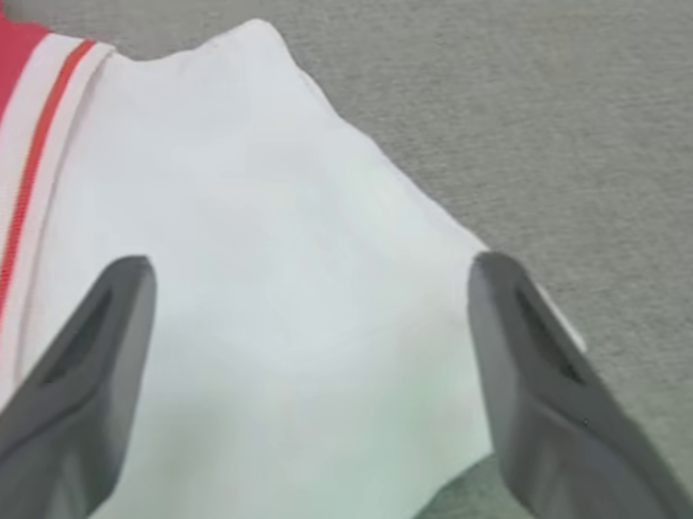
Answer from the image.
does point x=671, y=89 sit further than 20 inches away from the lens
No.
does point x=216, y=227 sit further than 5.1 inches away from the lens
Yes.
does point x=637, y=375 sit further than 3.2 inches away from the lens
Yes.
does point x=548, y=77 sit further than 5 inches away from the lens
Yes.
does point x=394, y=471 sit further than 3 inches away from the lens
Yes.
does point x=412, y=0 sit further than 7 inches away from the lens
Yes.
